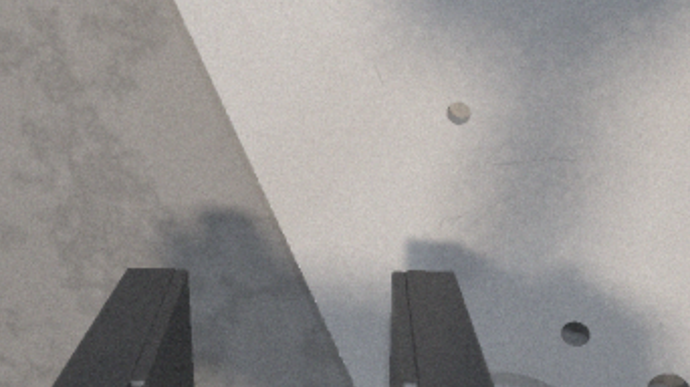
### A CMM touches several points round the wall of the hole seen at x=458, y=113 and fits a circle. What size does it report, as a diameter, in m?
0.004 m

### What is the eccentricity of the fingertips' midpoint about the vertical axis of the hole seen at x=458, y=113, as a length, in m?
0.042 m

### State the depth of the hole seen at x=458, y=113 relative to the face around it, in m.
0.004 m

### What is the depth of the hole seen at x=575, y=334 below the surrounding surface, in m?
0.006 m

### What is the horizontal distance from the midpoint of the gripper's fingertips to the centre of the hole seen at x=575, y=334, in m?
0.049 m

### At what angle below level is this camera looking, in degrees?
62 deg

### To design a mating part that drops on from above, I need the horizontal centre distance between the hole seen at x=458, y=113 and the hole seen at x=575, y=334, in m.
0.048 m

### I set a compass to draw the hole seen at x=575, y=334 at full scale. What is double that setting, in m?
0.005 m

